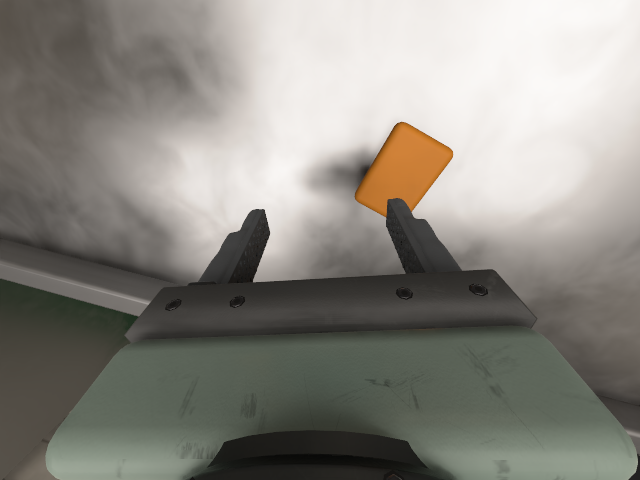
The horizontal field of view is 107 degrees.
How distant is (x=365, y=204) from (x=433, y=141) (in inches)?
2.66

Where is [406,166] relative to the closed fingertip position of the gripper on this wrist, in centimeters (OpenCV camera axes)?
(6.3, -4.1, 2.1)

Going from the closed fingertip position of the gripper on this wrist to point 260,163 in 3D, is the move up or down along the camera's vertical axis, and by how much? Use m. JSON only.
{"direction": "up", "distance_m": 0.055}

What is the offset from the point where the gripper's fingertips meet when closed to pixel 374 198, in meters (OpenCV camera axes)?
(0.041, -0.019, 0.036)

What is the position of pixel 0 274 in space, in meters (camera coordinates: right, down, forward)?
(-0.402, 0.043, 0.300)

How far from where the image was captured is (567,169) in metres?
0.18

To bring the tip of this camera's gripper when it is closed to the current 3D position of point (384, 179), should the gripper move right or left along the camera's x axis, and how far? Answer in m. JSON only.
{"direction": "right", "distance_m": 0.048}

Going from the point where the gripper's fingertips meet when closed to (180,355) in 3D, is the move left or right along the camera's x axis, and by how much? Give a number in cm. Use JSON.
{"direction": "left", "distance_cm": 3.9}

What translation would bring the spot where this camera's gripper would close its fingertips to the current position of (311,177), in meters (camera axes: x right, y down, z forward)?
(-0.012, -0.042, 0.055)

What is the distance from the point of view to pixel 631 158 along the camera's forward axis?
0.17 metres

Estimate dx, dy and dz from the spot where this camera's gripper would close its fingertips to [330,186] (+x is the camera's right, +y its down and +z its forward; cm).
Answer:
(0.6, -3.3, 5.6)

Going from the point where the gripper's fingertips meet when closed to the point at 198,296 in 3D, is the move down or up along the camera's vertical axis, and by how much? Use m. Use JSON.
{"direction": "down", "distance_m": 0.034}

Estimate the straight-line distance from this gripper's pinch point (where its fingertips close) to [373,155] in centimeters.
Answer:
7.9

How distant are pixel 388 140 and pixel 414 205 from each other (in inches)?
2.21

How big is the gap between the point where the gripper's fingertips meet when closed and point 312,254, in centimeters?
9.9

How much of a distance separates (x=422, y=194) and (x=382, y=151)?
47 millimetres

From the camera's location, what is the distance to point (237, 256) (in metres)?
0.12

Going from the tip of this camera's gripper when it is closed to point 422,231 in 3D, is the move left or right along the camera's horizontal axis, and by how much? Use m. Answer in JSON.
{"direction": "right", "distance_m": 0.047}

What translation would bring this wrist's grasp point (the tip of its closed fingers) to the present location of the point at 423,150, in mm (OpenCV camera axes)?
(73, -51, 14)

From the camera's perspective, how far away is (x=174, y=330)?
6.7cm
